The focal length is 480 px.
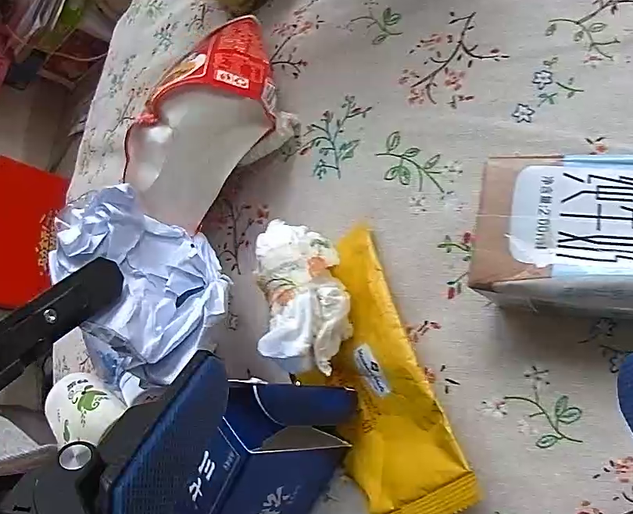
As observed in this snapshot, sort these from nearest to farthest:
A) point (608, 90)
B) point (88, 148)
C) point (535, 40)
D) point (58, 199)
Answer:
point (608, 90) → point (535, 40) → point (88, 148) → point (58, 199)

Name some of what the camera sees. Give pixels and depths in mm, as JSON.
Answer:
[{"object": "dark blue box", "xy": [243, 485], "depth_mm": 180}, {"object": "yellow wrapper", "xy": [402, 415], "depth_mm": 178}]

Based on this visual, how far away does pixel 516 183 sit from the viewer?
5.83 inches

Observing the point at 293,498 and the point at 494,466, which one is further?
the point at 293,498

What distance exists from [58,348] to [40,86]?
1215 millimetres

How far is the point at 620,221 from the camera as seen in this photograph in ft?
0.411

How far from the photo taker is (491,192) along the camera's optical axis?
15.3 cm

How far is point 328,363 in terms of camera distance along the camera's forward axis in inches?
7.65

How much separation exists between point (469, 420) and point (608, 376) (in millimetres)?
57

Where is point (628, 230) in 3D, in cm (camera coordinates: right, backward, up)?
(9.3, -12.3, 0.7)

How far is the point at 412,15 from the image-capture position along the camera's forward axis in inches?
8.97

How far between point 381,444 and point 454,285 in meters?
0.073

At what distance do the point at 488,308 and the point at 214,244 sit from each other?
17.1cm

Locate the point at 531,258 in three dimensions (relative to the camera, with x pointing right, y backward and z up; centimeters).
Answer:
(6.6, -14.0, -0.1)

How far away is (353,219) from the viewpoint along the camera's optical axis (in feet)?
0.747

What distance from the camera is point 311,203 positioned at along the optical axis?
0.806 feet

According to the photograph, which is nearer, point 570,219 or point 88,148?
point 570,219

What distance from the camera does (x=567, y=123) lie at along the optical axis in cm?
17.0
